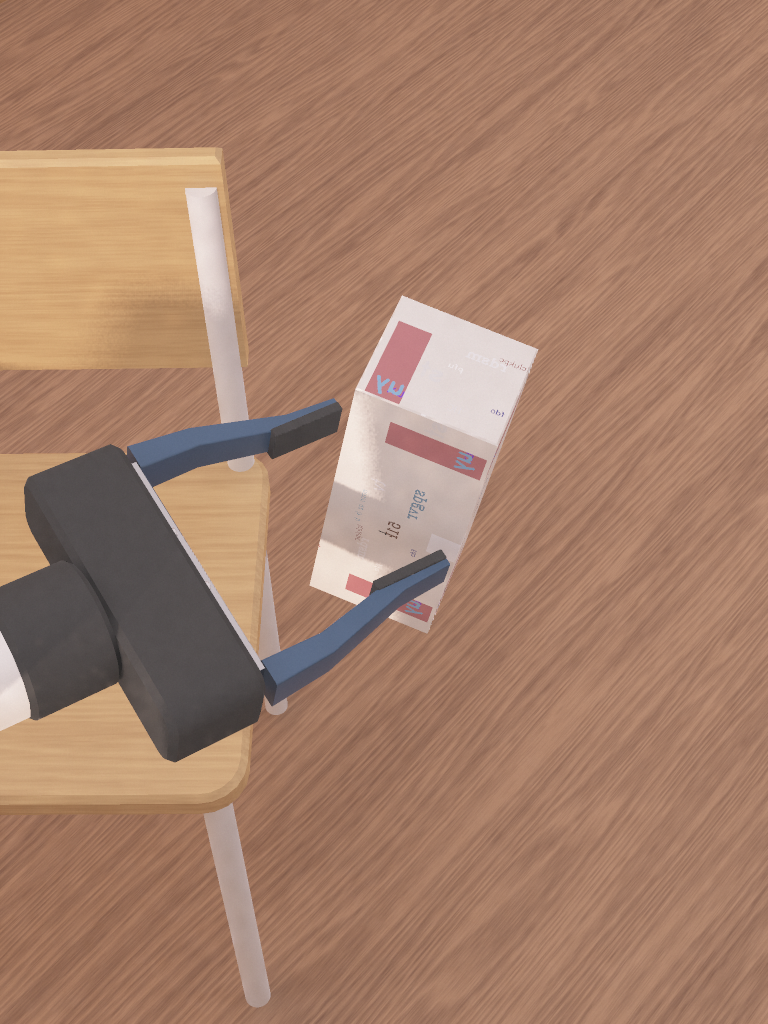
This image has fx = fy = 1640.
The camera depth at the spot at (400, 161) is 2.7 m.
The camera sees the box at pixel (418, 452) at a depth of 0.8 m.
In this photo, of the spot at (759, 584) and the spot at (2, 644), the more distant one is the spot at (759, 584).
The camera sees the spot at (495, 323) at a depth of 2.5 m.
Comparing the spot at (32, 61) and the spot at (513, 291), the more distant object is the spot at (32, 61).
Along the camera's viewing axis, the spot at (380, 506) is 0.8 m out.
